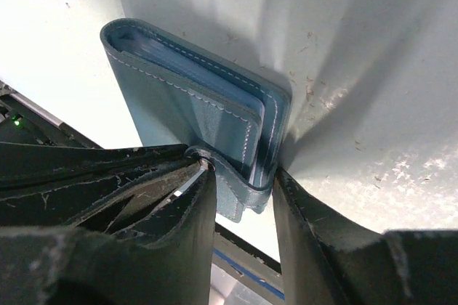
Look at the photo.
the wallet at x=202, y=104 offset from gripper (L/R) (centimetres; positive means left) = 1.5
